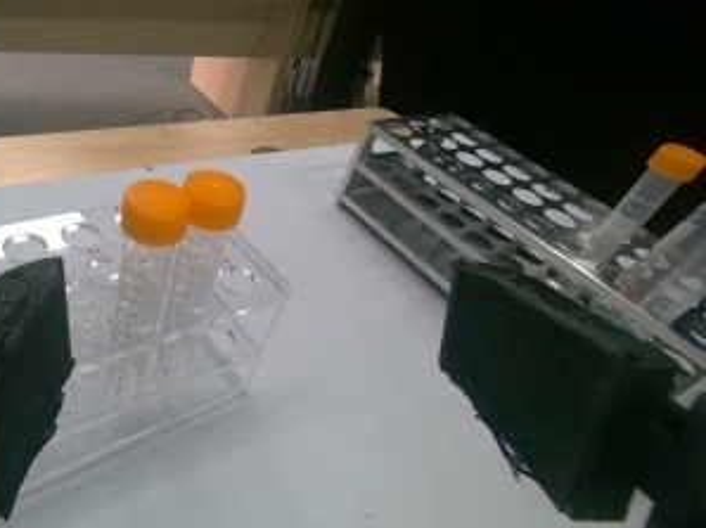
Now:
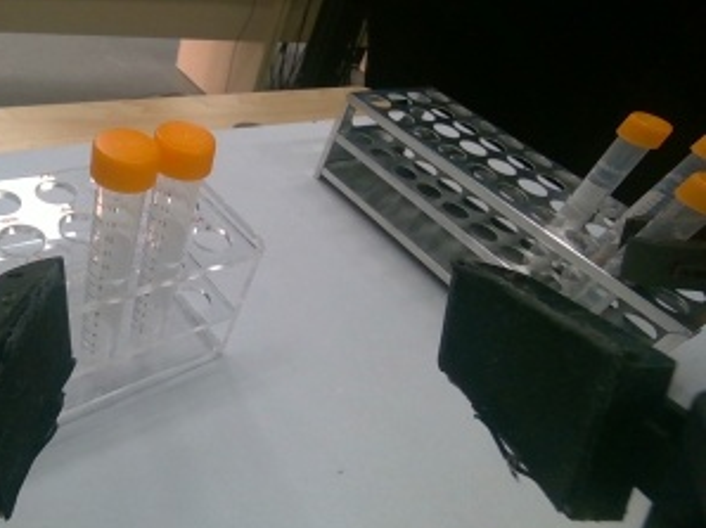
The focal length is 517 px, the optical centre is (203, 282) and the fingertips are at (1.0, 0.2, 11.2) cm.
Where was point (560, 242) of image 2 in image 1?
[585, 273]
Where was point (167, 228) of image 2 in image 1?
[194, 274]
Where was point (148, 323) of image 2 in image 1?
[173, 364]
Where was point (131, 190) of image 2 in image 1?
[161, 243]
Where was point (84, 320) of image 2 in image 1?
[110, 366]
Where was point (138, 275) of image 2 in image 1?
[165, 321]
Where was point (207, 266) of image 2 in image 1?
[234, 309]
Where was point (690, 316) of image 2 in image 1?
out of view
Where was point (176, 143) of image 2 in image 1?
[205, 193]
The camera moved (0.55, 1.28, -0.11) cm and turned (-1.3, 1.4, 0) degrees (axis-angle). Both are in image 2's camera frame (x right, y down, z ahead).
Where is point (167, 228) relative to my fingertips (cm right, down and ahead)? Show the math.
In image 1: (194, 274)
Lens distortion: small
Without the rotation = (194, 274) rotated by (1.3, -1.4, 0) degrees = (181, 262)
Shift in y = 262 - 228 = 34 px
Pixels from centre = 262 - 282 = -20 px
Depth = (focal length * move down - pixels from centre * move ahead) / shift = (517 * 1.28 - (-20) * (-0.11)) / 34 = (661.76 - 2.2) / 34 = 659.56 / 34 = 19.4 cm
Right of the camera = (x - centre x) * depth / focal length = (167 - 203) * 19.4 / 517 = -1.4 cm
Down from the camera = (y - centre y) * depth / focal length = (228 - 282) * 19.4 / 517 = -2.0 cm
From the fingertips = (right, down, depth) - fingertips = (-1.4, -2.0, 19.4) - (1.0, 0.2, 11.2) = (-2.4, -2.2, 8.2) cm
Between the fingers? no
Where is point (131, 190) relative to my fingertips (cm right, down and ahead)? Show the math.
In image 1: (161, 243)
Lens distortion: small
Without the rotation = (161, 243) rotated by (1.3, -1.4, 0) degrees = (148, 231)
Shift in y = 231 - 190 = 41 px
Pixels from centre = 231 - 282 = -51 px
Depth = (focal length * move down - pixels from centre * move ahead) / shift = (517 * 1.28 - (-51) * (-0.11)) / 41 = (661.76 - 5.61) / 41 = 656.15 / 41 = 16.0 cm
Right of the camera = (x - centre x) * depth / focal length = (131 - 203) * 16.0 / 517 = -2.2 cm
Down from the camera = (y - centre y) * depth / focal length = (190 - 282) * 16.0 / 517 = -2.8 cm
From the fingertips = (right, down, depth) - fingertips = (-2.2, -2.8, 16.0) - (1.0, 0.2, 11.2) = (-3.2, -3.0, 4.8) cm
Between the fingers? no
